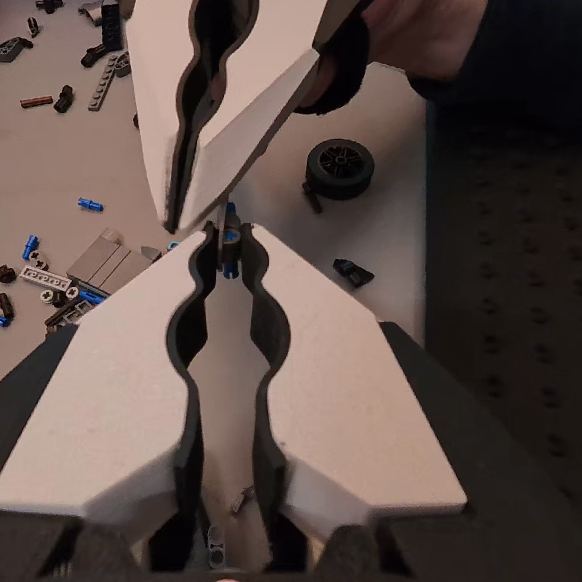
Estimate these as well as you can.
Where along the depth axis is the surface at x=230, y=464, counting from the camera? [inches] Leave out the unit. 9.0
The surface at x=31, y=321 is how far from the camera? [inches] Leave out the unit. 10.1
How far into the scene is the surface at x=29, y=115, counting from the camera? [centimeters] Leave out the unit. 33.9
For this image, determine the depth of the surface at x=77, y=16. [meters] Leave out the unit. 0.406
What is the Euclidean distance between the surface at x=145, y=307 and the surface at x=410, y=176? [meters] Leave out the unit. 0.269
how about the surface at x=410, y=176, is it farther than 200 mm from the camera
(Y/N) Y.
